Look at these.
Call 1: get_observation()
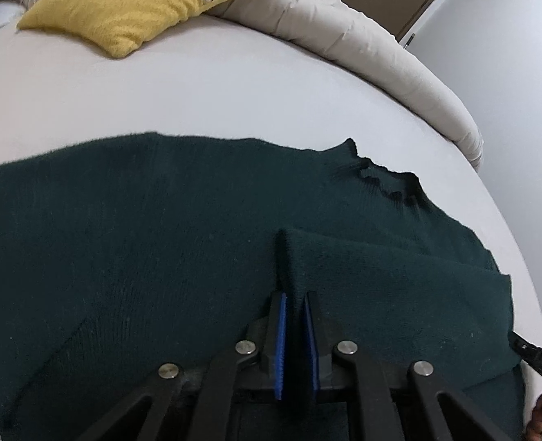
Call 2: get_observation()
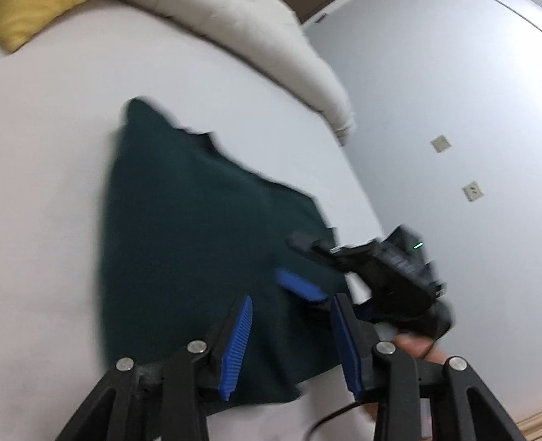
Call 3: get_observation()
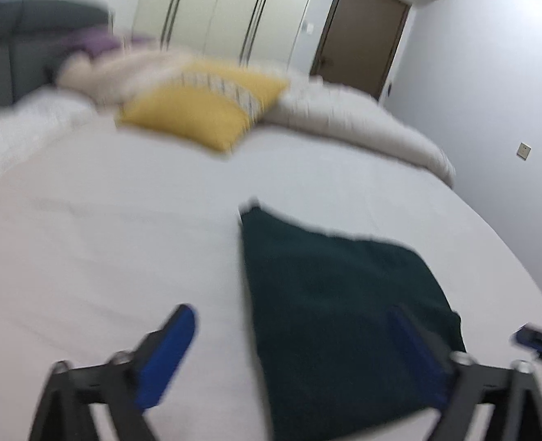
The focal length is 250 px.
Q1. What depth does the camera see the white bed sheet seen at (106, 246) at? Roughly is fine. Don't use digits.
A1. two hundred ninety millimetres

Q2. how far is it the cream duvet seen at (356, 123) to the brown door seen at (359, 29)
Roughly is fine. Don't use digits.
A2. two thousand one hundred seventy-two millimetres

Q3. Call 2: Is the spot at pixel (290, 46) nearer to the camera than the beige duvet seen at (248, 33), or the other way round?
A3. the beige duvet seen at (248, 33)

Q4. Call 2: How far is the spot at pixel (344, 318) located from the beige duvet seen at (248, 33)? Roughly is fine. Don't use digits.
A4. six hundred sixty-three millimetres

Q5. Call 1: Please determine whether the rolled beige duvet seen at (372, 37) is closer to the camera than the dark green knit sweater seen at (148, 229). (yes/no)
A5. no

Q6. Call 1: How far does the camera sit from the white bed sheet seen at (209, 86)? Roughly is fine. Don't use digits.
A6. two hundred sixteen millimetres

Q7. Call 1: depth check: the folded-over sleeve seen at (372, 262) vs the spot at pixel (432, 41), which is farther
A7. the spot at pixel (432, 41)

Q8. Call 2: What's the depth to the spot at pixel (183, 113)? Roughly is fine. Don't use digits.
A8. three hundred eighteen millimetres

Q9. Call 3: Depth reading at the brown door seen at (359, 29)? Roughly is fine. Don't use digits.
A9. two thousand fifteen millimetres

